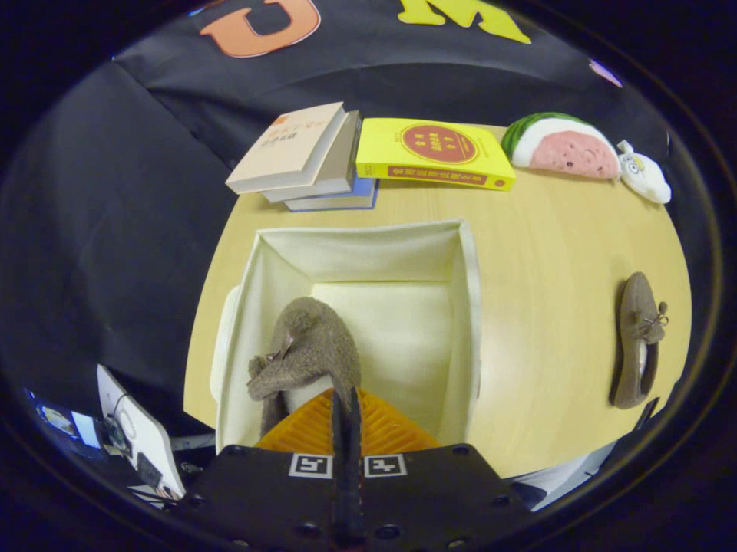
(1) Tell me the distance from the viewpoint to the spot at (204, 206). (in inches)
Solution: 27.9 inches.
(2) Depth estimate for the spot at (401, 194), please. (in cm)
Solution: 40.8 centimetres.
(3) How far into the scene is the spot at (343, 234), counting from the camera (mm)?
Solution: 199 millimetres.
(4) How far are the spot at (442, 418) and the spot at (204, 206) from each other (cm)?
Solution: 94.9 centimetres.
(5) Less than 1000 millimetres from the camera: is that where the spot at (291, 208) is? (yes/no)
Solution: Yes.
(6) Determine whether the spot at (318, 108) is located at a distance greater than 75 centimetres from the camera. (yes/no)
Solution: No.
